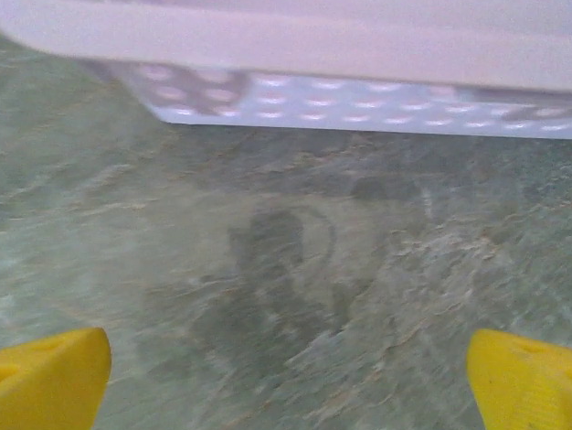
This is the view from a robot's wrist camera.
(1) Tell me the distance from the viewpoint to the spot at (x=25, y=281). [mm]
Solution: 135 millimeters.
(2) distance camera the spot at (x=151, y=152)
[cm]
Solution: 14 centimeters.
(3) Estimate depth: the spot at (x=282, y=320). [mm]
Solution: 139 millimeters.
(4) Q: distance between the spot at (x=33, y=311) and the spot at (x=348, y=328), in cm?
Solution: 12 centimeters.
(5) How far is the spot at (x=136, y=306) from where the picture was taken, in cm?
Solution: 14 centimeters.
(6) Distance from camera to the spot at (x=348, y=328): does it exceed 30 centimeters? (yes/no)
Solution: No.
